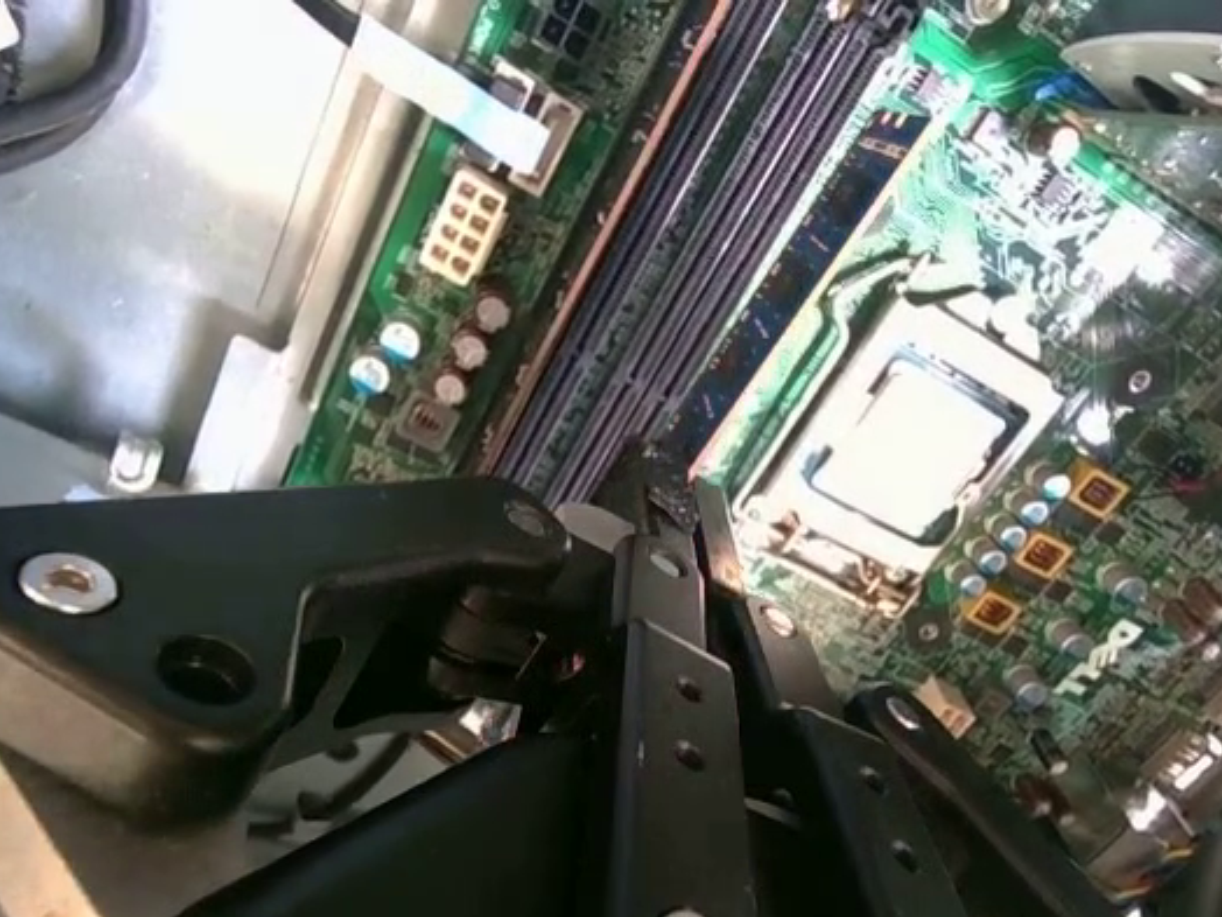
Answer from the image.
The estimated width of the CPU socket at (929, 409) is 6.6 cm.
